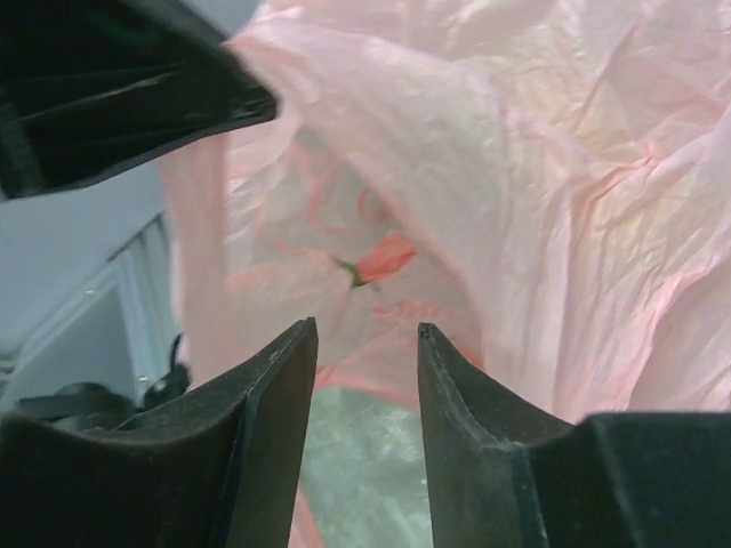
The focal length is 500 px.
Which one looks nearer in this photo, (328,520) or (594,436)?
(594,436)

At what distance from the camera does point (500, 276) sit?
0.143 metres

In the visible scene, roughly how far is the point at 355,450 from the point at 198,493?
1.007 feet

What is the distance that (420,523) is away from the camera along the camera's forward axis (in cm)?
30.8

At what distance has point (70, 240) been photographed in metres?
0.545

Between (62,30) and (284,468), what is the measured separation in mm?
116

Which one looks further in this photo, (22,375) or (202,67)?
(22,375)

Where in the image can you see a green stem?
[356,276]

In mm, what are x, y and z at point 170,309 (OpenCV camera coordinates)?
(-195, 36, 503)

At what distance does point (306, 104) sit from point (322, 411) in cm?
27.0

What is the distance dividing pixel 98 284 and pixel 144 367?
5.75 inches

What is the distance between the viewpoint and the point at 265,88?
6.31 inches

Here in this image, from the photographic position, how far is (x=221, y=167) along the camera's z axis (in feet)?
0.579

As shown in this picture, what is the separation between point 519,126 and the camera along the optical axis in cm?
14.2

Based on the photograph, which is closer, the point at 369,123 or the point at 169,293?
the point at 369,123

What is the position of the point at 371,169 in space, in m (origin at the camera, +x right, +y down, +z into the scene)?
(0.002, -0.032, 0.152)

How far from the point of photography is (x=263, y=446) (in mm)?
89

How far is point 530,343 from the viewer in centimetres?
14.1
